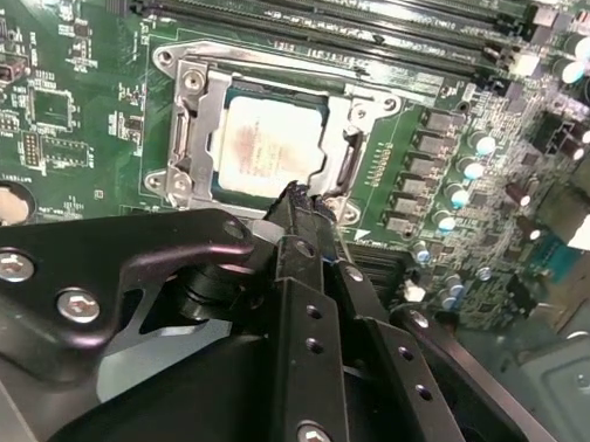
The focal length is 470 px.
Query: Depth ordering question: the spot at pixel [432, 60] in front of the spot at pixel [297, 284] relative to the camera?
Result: No.
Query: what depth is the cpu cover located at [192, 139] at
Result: About 19.6 centimetres.
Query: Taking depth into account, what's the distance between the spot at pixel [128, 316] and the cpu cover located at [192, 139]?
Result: About 11.9 centimetres.
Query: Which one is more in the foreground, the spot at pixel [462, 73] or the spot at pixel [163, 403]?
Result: The spot at pixel [163, 403].
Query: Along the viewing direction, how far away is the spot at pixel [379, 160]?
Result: About 21.3 centimetres.
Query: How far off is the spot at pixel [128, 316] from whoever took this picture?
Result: About 9.0 centimetres.
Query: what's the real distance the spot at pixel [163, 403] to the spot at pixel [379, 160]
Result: About 16.9 centimetres.
